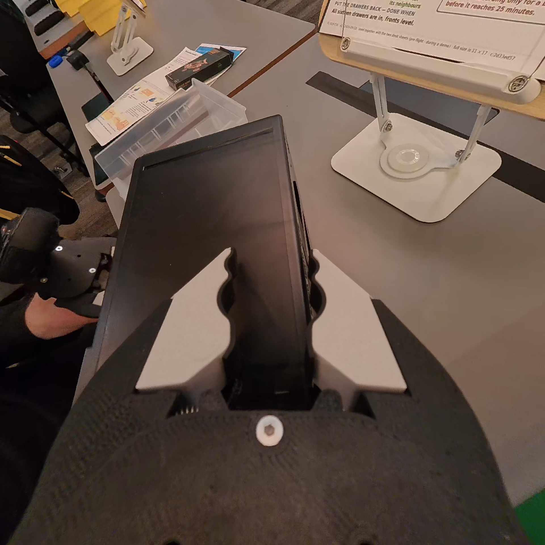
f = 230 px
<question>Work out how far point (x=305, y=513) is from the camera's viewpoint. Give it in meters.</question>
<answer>Looks like 0.04 meters.</answer>
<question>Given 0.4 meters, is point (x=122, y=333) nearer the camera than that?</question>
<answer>Yes</answer>
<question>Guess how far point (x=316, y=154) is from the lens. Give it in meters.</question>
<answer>The camera is 0.46 meters from point (x=316, y=154).</answer>
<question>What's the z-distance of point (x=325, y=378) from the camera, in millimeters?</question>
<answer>70 millimeters, roughly.</answer>
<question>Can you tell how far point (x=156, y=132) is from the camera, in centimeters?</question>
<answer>Approximately 53 centimeters.</answer>
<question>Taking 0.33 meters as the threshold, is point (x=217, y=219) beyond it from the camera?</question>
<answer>No</answer>
